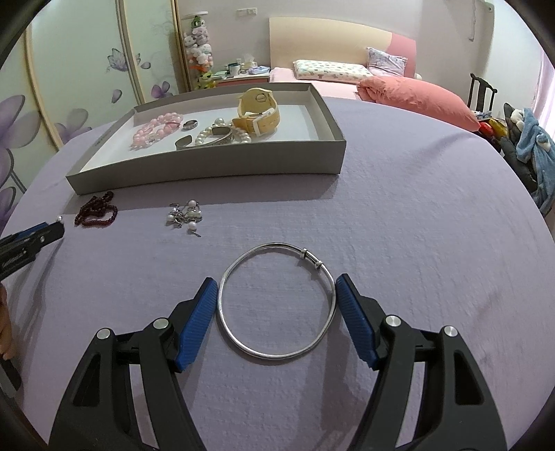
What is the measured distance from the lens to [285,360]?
96 mm

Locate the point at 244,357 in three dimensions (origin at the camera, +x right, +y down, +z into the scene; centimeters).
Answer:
(-1.7, 7.0, 9.7)

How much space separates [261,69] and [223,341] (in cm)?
204.4

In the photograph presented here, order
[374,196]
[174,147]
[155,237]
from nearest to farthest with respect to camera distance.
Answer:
[155,237], [374,196], [174,147]

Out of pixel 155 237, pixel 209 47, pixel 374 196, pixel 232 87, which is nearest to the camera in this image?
pixel 155 237

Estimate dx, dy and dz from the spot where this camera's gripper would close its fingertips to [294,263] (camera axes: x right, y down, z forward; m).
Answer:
(0.010, -0.012, 0.003)

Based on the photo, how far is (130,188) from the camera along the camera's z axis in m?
0.186

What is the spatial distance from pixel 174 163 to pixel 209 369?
0.531 feet

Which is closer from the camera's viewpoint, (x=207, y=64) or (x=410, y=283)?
(x=410, y=283)

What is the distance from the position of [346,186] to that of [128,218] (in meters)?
0.197

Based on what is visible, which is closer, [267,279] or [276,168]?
[267,279]

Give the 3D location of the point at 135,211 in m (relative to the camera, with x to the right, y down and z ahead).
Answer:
(-0.130, -0.012, 0.166)

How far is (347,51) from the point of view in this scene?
1.423 metres

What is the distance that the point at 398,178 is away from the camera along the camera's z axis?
184mm

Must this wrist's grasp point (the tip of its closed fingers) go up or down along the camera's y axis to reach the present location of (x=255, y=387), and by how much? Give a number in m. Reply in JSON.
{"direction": "down", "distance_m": 0.047}

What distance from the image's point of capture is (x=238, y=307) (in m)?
0.116

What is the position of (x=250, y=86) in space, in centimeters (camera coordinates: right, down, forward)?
(-4.3, -22.3, 29.0)

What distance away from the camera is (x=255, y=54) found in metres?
1.553

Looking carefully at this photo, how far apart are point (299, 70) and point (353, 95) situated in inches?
20.52

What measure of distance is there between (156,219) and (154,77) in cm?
177.2

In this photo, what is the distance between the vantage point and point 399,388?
3.9cm

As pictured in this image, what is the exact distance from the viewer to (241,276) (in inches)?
5.02

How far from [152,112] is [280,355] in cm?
40.8

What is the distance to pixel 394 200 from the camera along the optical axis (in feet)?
0.541

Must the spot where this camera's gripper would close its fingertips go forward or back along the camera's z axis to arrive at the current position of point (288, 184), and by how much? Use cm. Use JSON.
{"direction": "forward", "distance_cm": 4.9}

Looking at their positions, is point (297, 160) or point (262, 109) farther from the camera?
point (262, 109)

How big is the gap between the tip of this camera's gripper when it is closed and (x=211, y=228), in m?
0.064
